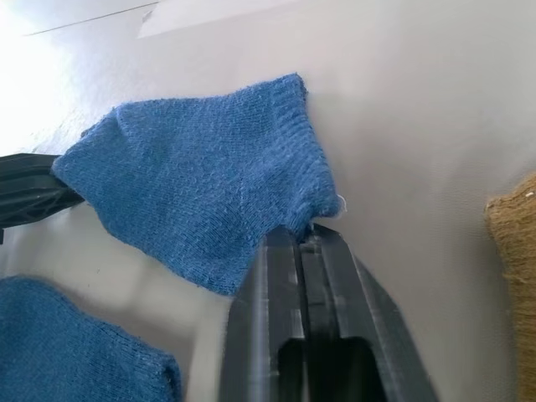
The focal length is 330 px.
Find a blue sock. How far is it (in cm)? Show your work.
Pixel: (188, 179)
Edges: (122, 240), (305, 99)
Size in pixels = sqrt((305 - 122)**2 + (240 - 99)**2) = 231 px
Physical size ~ 9.2 cm
Distance = focal length * physical size / size in pixels = 330 * 9.2 / 231 = 13.1 cm
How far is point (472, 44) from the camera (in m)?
0.127
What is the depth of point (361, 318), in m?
0.059
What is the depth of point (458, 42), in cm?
13.0
